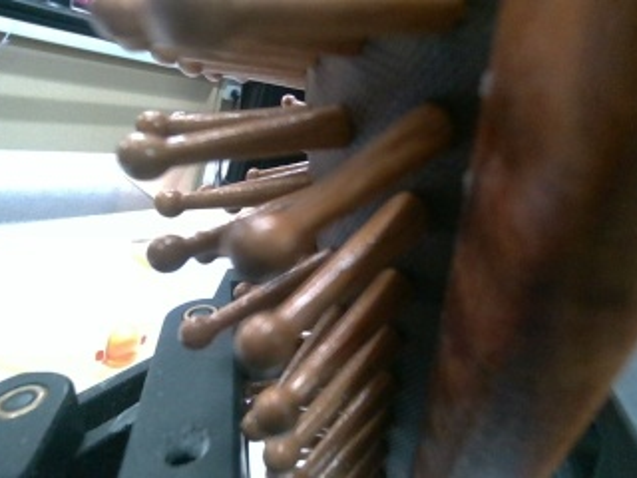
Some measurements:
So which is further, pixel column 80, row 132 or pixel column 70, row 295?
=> The more distant is pixel column 80, row 132.
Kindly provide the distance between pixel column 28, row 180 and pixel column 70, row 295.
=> ~1.41 m
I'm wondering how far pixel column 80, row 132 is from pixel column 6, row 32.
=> It comes to 0.34 m.
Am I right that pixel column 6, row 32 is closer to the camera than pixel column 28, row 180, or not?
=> Yep
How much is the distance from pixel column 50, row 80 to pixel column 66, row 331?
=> Best guess: 1.33 m.
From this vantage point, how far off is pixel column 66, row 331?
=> That's 0.33 m.
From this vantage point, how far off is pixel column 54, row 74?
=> Approximately 1.35 m.
